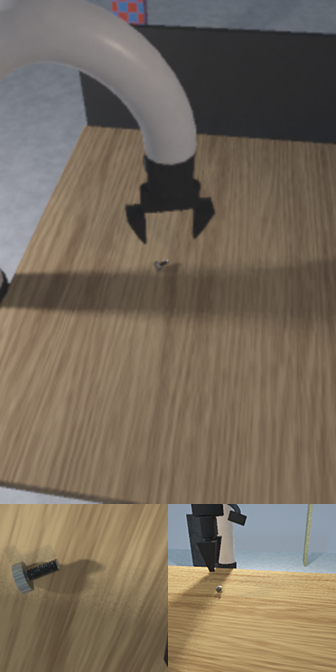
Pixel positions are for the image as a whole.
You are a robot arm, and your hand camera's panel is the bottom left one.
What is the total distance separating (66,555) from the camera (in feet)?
0.639

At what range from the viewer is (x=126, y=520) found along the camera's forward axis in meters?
0.190

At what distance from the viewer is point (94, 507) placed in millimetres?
186

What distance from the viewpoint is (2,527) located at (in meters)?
0.187

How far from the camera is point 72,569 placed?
0.650 feet

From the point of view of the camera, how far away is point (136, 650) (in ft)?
0.722

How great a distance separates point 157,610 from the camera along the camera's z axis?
21.1cm

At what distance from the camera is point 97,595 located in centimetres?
20.5

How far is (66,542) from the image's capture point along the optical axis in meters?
0.192
